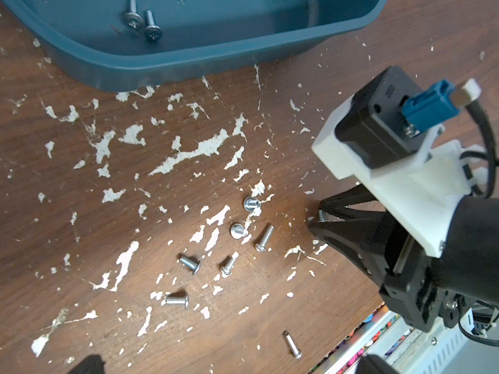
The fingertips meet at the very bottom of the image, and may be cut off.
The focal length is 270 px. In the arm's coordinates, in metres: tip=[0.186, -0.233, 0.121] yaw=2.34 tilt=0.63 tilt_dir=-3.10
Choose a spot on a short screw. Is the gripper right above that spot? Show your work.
Short screw: at (288, 338)
Where the gripper would land: (162, 290)
Error right in the picture ≈ 0.113 m
Error up in the picture ≈ -0.054 m
Picture right, in the arm's axes = (cos(yaw), sin(yaw)) = (cos(2.34), sin(2.34)) = (-0.696, 0.718)
Picture up, in the arm's axes = (-sin(yaw), cos(yaw)) = (-0.718, -0.696)
Move = error right * picture right + error up * picture up = 0.113 * (-0.696, 0.718) + (-0.054) * (-0.718, -0.696) = (-0.040, 0.119) m
New position = tip + move = (0.186, -0.233) + (-0.040, 0.119) = (0.146, -0.114) m
Distance to move = sqrt((-0.040)^2 + 0.119^2) = 0.126 m
Lined up (within 0.02 m)? 0.126 >= 0.02, so no
